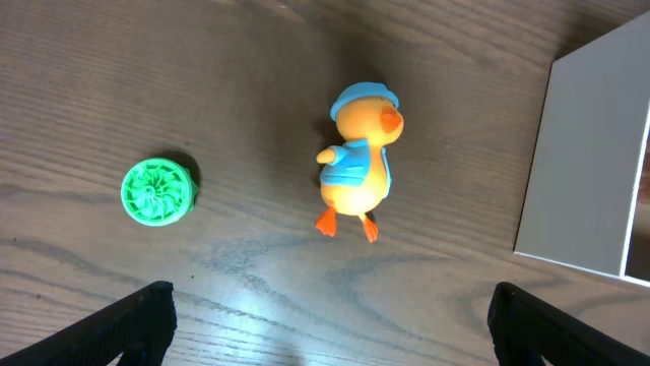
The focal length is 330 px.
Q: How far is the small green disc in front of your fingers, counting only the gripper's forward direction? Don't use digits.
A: Fifteen centimetres.
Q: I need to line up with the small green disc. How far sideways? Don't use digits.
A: Thirteen centimetres to the left.
